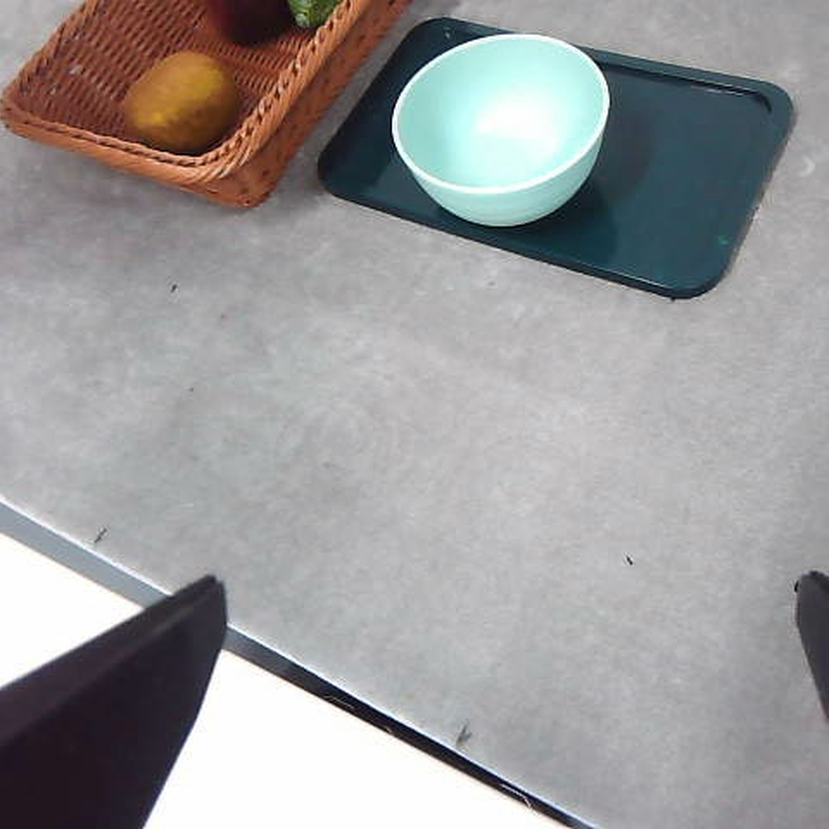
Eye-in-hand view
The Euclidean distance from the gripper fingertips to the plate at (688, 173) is 39.3 centimeters.
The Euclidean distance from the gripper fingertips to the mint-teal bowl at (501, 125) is 41.3 centimeters.
